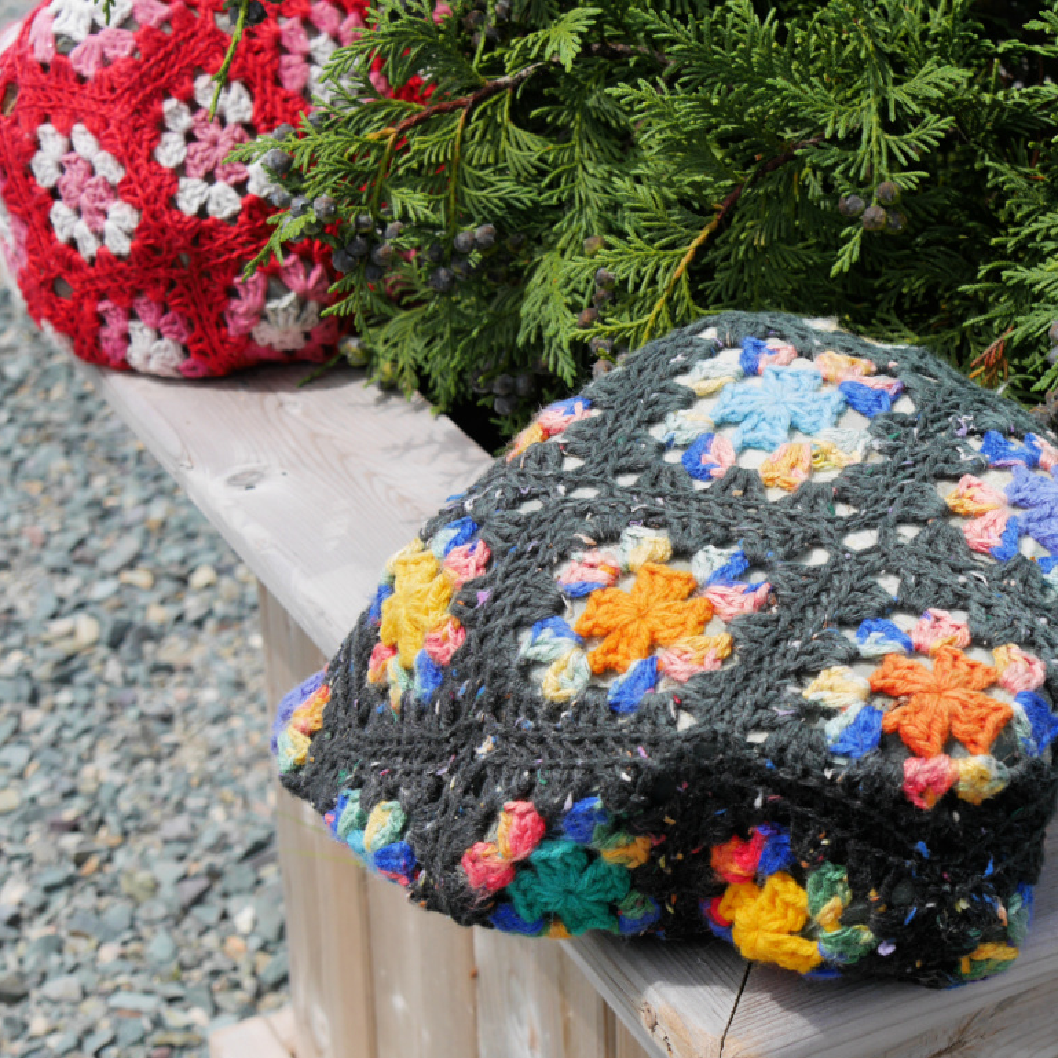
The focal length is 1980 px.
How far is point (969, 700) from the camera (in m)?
0.543
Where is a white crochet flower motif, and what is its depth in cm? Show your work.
Location: (209, 150)
Edge pixels: (201, 73), (219, 219)
Apparent size = sqrt((219 - 201)^2 + (219 - 73)^2) = 147 px
Real size ≈ 6.1 cm
Depth = focal length * real size / apparent size = 1980 * 6.1 / 147 = 82.2 cm
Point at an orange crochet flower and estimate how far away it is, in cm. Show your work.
Location: (941, 702)
Edge pixels: (870, 677), (1007, 722)
Apparent size = sqrt((1007 - 870)^2 + (722 - 677)^2) = 144 px
Real size ≈ 4.0 cm
Depth = focal length * real size / apparent size = 1980 * 4.0 / 144 = 55.0 cm
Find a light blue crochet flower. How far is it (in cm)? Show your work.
Location: (778, 407)
Edge pixels: (713, 418), (842, 396)
Apparent size = sqrt((842 - 713)^2 + (418 - 396)^2) = 131 px
Real size ≈ 4.1 cm
Depth = focal length * real size / apparent size = 1980 * 4.1 / 131 = 62.0 cm
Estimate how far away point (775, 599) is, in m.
0.571
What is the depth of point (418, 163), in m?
0.752
